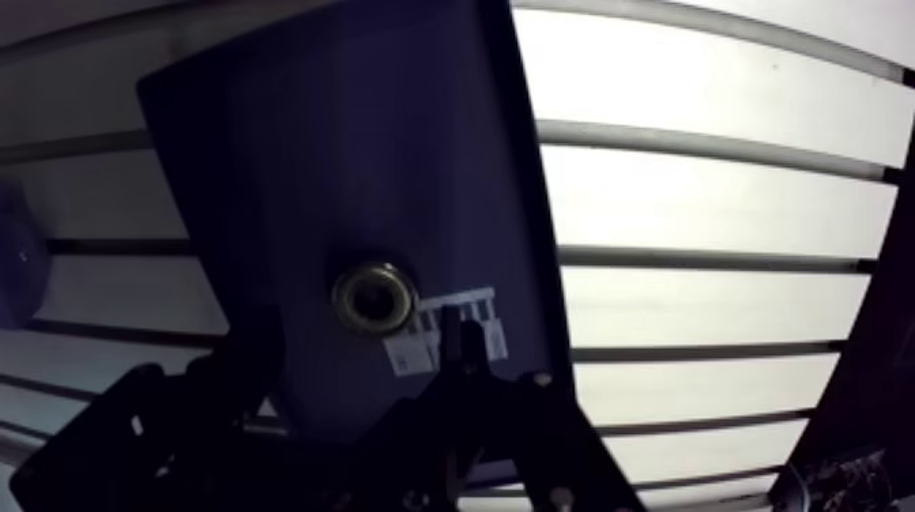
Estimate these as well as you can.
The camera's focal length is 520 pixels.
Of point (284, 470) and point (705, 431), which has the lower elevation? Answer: point (705, 431)
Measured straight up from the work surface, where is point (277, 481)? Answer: 12.5 cm
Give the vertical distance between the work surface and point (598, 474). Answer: 12.3 cm
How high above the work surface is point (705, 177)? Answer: 0.0 cm
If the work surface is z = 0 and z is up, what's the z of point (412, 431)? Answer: 11.2 cm
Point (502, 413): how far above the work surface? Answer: 9.4 cm
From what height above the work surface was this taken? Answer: 18.8 cm
